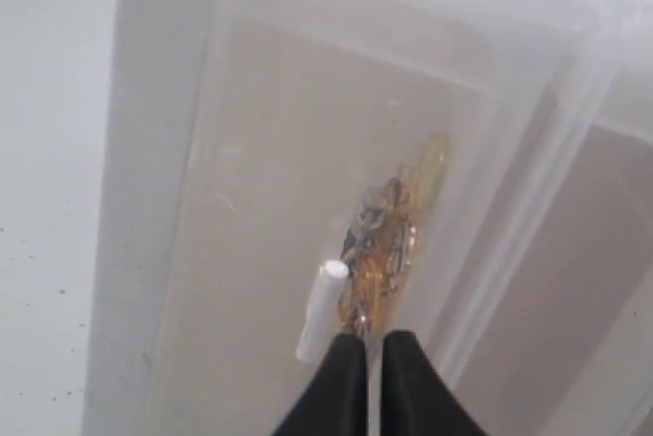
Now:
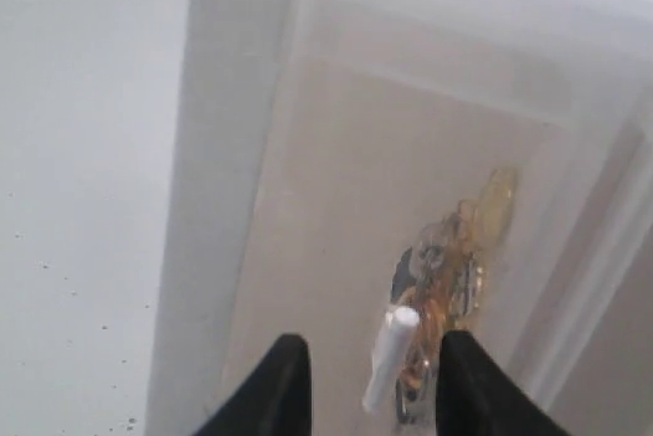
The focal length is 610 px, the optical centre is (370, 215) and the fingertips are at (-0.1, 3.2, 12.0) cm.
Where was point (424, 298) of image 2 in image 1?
[363, 257]
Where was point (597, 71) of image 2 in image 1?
[517, 40]
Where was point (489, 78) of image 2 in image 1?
[421, 46]
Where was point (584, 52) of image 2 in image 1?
[505, 22]
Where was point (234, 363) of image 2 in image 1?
[174, 313]
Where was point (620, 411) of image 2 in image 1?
[542, 366]
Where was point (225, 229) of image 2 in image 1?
[160, 181]
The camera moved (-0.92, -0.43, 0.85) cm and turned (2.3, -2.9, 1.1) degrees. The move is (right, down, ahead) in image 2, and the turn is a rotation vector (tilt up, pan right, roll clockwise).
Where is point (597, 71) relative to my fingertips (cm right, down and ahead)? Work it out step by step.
Match in image 1: (517, 40)
Lens distortion: small
Without the rotation = (517, 40) rotated by (-2.3, 2.9, -1.1) degrees = (545, 61)
Disparity in x = 545 - 597 = -52 px
Pixels from centre = 545 - 370 = 175 px
Depth = (focal length × move right - pixels from centre × move ahead) / disparity = (610 × (-0.92) - 175 × 0.85) / (-52) = (-561.2 - 148.75) / (-52) = -709.95 / (-52) = 13.7 cm
Right of the camera = (x - centre x) × depth / focal length = (597 - 370) × 13.7 / 610 = 5.1 cm
Down from the camera = (y - centre y) × depth / focal length = (71 - 215) × 13.7 / 610 = -3.2 cm
From the fingertips = (right, down, depth) - fingertips = (5.1, -3.2, 13.7) - (-0.1, 3.2, 12.0) = (5.2, -6.4, 1.7) cm
Between the fingers? no
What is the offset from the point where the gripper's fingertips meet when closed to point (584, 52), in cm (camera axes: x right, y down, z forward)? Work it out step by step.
Match in image 1: (505, 22)
Lens distortion: small
Without the rotation = (505, 22) rotated by (-2.3, 2.9, -1.1) degrees = (532, 44)
Disparity in x = 532 - 584 = -52 px
Pixels from centre = 532 - 370 = 162 px
Depth = (focal length × move right - pixels from centre × move ahead) / disparity = (610 × (-0.92) - 162 × 0.85) / (-52) = (-561.2 - 137.7) / (-52) = -698.9 / (-52) = 13.4 cm
Right of the camera = (x - centre x) × depth / focal length = (584 - 370) × 13.4 / 610 = 4.7 cm
Down from the camera = (y - centre y) × depth / focal length = (52 - 215) × 13.4 / 610 = -3.6 cm
From the fingertips = (right, down, depth) - fingertips = (4.7, -3.6, 13.4) - (-0.1, 3.2, 12.0) = (4.8, -6.8, 1.4) cm
Between the fingers? no
